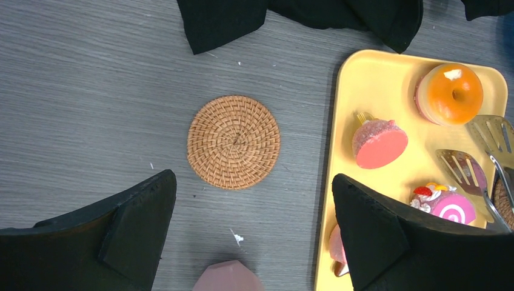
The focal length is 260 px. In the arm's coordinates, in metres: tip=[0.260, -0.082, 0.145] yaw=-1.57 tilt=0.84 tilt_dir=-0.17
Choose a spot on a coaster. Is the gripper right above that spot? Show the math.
Coaster: at (234, 134)
Spot straight below the gripper: (230, 158)
Error right in the image: about 0.004 m
Error up in the image: about 0.025 m
Image right, in the arm's axes = (cos(yaw), sin(yaw)) = (cos(-1.57), sin(-1.57)) = (0.001, -1.000)
Image up, in the arm's axes = (-sin(yaw), cos(yaw)) = (1.000, 0.001)
Move = error right * image right + error up * image up = 0.004 * (0.001, -1.000) + 0.025 * (1.000, 0.001) = (0.025, -0.004) m
New position = tip + move = (0.260, -0.082) + (0.025, -0.004) = (0.285, -0.086) m
Length of the move = sqrt(0.025^2 + (-0.004)^2) = 0.025 m
Lined up (within 0.02 m)? 0.025 >= 0.02, so no
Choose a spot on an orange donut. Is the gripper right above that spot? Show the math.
Orange donut: at (448, 98)
Spot straight below the gripper: (230, 158)
Error right in the image: about 0.229 m
Error up in the image: about 0.065 m
Image right, in the arm's axes = (cos(yaw), sin(yaw)) = (cos(-1.57), sin(-1.57)) = (0.001, -1.000)
Image up, in the arm's axes = (-sin(yaw), cos(yaw)) = (1.000, 0.001)
Move = error right * image right + error up * image up = 0.229 * (0.001, -1.000) + 0.065 * (1.000, 0.001) = (0.065, -0.229) m
New position = tip + move = (0.260, -0.082) + (0.065, -0.229) = (0.325, -0.311) m
Length of the move = sqrt(0.065^2 + (-0.229)^2) = 0.238 m
Lined up (within 0.02 m)? 0.238 >= 0.02, so no
